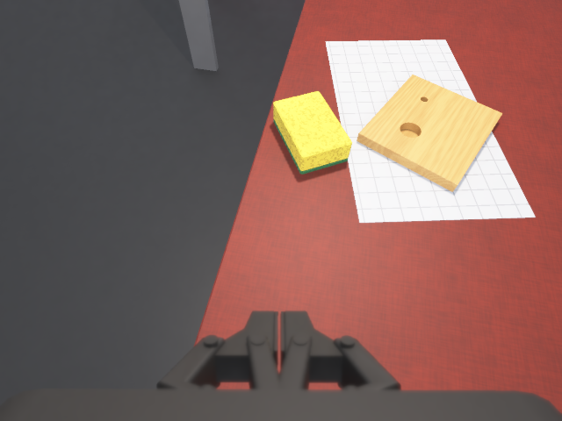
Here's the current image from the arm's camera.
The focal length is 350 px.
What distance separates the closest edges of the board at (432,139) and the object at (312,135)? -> around 1.1 inches
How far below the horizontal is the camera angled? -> around 58 deg
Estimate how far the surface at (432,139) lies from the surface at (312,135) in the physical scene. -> around 6.6 inches
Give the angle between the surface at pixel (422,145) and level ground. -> around 0 deg
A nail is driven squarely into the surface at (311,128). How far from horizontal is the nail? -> around 90 deg
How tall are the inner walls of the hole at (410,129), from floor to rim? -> around 0.5 inches
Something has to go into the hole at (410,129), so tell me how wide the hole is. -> around 1.1 inches
